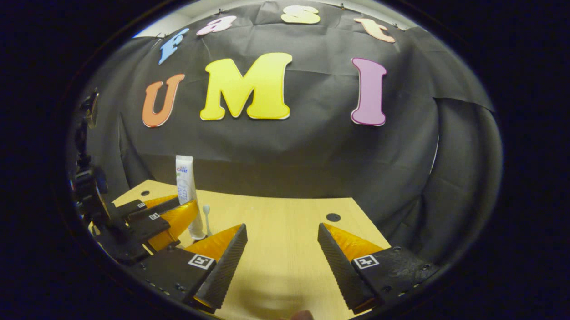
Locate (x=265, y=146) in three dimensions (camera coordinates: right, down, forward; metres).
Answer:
(-0.067, -0.052, 0.494)

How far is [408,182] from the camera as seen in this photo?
0.486m

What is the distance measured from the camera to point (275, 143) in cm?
48.9

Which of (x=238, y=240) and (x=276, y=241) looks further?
(x=276, y=241)

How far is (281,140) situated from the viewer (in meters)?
0.484

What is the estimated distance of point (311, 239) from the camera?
35.5 centimetres

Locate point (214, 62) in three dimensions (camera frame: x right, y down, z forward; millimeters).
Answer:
(-283, -453, 413)

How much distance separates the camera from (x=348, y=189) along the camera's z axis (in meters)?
0.557

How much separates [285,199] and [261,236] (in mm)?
231

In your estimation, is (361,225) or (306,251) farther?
(361,225)

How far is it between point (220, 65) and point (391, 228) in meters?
1.222

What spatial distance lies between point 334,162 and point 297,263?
389 mm

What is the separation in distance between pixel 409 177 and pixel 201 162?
35.80 inches

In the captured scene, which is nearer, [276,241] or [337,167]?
[276,241]

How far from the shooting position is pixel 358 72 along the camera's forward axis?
0.388 metres

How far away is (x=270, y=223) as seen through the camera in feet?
1.386

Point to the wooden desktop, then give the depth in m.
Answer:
(274, 214), 0.475 m

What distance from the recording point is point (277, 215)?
47.0 centimetres
